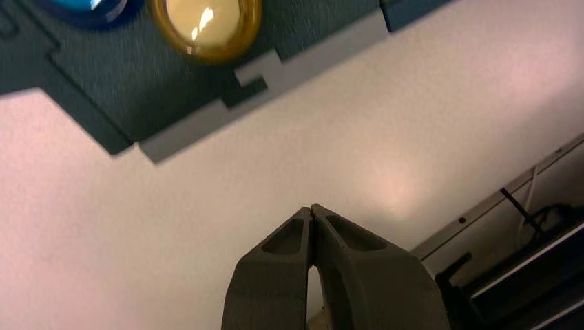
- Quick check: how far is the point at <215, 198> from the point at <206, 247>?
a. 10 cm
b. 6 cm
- b.
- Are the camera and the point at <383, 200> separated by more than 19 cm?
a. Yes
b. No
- a.
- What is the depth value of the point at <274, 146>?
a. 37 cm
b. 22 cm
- b.
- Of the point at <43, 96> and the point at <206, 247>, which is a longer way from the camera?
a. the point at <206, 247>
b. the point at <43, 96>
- a.
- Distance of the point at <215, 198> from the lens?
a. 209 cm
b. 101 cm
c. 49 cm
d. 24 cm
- d.
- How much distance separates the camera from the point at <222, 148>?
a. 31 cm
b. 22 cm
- b.
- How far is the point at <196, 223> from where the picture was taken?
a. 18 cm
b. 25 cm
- b.
